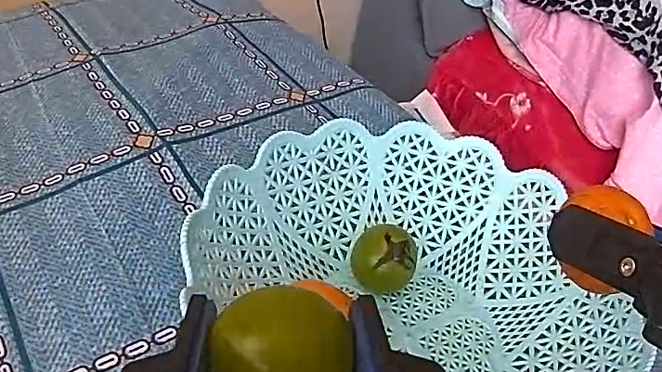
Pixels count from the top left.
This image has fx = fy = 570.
> Does the small green tomato located at <382, 258> measure more than 1 cm in width?
yes
> Answer right or left: where is the small green tomato located at <382, 258> relative to the green fruit located at <279, 353> in the photo?
right
> quick depth q: does the small green tomato located at <382, 258> need to go farther from the cam or closer to the cam to get to the green fruit located at <279, 353>?
closer
